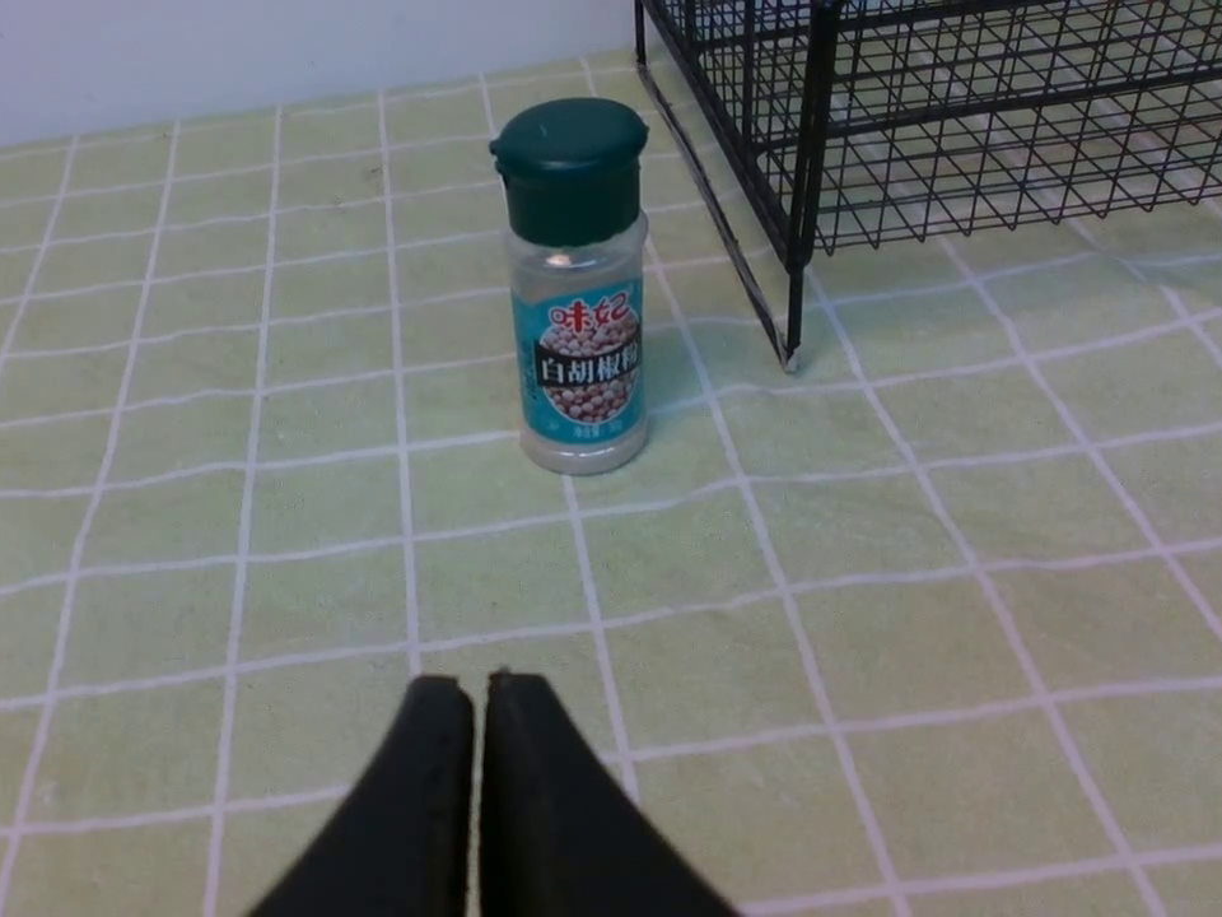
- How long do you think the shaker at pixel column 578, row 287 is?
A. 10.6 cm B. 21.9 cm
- A.
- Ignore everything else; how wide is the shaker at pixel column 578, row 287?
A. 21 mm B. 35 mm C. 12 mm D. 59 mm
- B.
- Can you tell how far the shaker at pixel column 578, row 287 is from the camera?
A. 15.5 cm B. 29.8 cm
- B.
